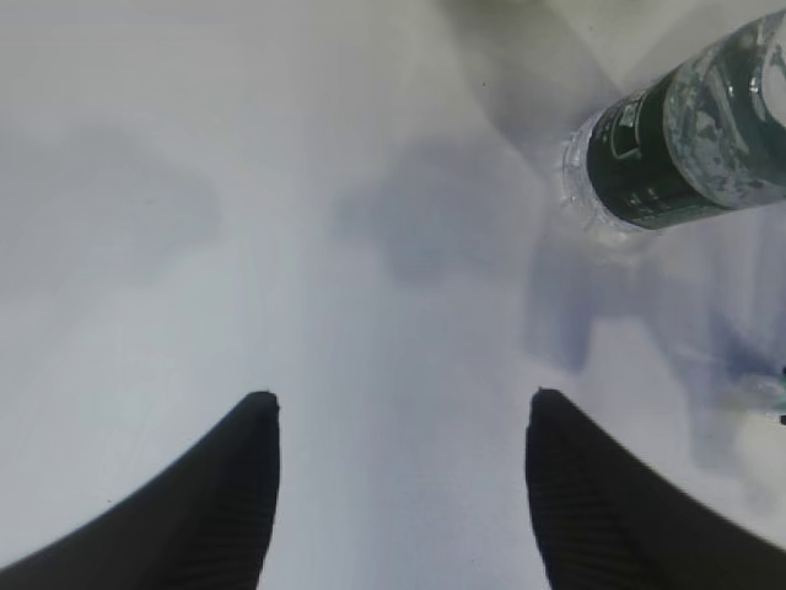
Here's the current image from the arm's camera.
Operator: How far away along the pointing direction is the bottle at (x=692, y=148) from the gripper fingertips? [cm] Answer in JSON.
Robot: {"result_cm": 9.3}
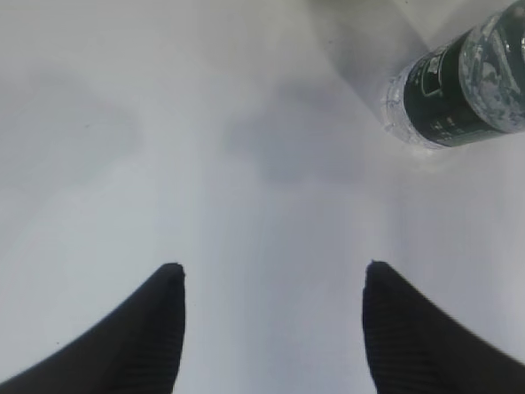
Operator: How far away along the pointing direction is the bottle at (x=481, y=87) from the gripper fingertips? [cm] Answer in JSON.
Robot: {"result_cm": 9.2}
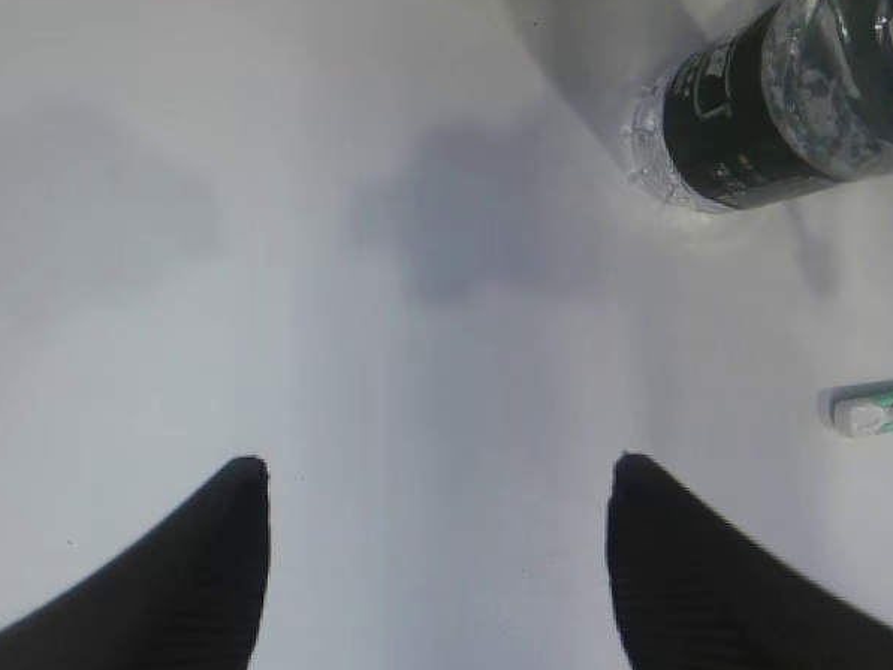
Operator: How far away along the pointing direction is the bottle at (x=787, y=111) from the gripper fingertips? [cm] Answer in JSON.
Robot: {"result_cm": 10.8}
